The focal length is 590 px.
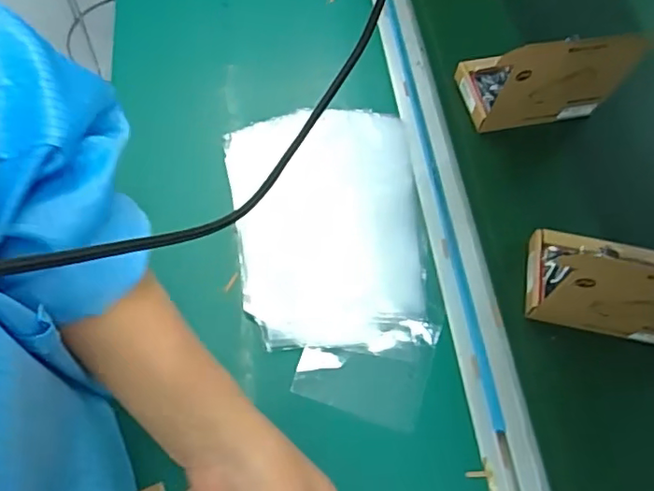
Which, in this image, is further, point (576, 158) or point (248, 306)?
point (576, 158)

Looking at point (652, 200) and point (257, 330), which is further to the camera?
point (652, 200)

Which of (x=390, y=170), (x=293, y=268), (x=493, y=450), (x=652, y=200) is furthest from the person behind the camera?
(x=652, y=200)

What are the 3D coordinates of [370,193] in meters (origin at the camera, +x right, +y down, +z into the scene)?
(0.041, -0.049, 0.557)

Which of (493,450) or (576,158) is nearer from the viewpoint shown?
(493,450)

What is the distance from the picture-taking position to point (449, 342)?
0.499m

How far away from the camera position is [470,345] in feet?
1.659

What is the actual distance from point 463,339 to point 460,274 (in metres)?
0.066

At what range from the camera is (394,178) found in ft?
1.870

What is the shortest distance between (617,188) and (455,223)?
0.215 m

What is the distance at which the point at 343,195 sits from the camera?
21.68 inches

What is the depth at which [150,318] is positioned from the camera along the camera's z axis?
314mm

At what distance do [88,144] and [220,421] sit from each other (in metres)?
0.160

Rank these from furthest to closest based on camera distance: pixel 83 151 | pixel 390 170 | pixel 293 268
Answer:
pixel 390 170, pixel 293 268, pixel 83 151

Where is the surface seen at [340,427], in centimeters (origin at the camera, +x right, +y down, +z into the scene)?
(1.1, 14.2, 46.2)

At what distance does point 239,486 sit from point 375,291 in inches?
9.17

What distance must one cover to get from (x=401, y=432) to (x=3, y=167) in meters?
0.334

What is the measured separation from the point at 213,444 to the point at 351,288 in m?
0.224

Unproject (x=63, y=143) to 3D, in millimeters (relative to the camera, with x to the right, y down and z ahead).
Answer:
(-122, -47, 273)

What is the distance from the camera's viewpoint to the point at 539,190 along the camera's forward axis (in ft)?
2.226

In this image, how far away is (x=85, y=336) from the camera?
30.7 cm

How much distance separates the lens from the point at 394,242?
1.759ft

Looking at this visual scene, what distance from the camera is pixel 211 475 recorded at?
1.042 ft
